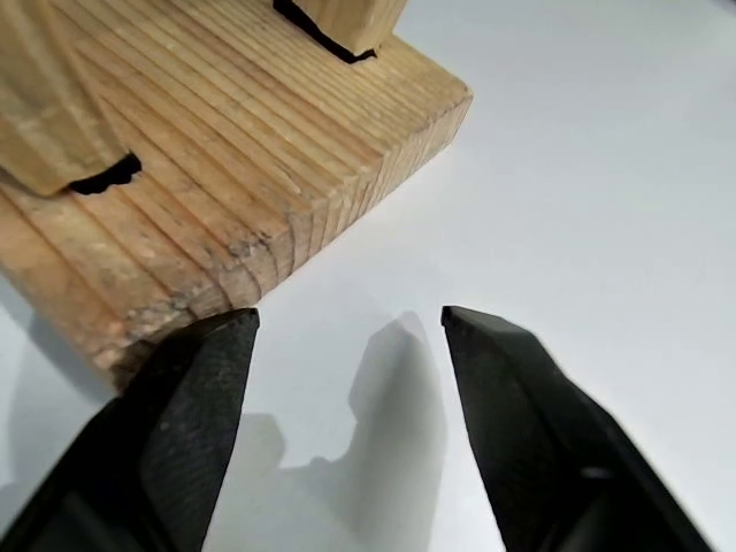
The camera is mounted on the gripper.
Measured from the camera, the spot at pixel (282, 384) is 10.7 centimetres away.
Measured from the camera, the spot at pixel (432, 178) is 15.9 centimetres away.
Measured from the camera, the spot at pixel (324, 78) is 13.5 centimetres away.
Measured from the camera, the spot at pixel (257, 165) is 10.8 centimetres away.
